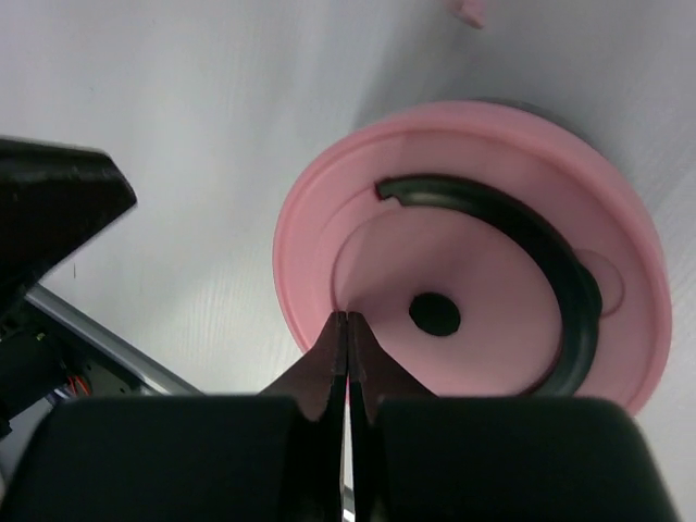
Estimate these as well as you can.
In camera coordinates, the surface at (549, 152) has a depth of 10.2 centimetres.
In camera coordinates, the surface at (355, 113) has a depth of 19.3 centimetres.
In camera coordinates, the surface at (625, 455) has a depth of 3.2 centimetres.
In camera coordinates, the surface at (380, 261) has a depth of 13.3 centimetres.
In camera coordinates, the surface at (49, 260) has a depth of 10.5 centimetres.
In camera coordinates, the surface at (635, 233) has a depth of 10.0 centimetres.
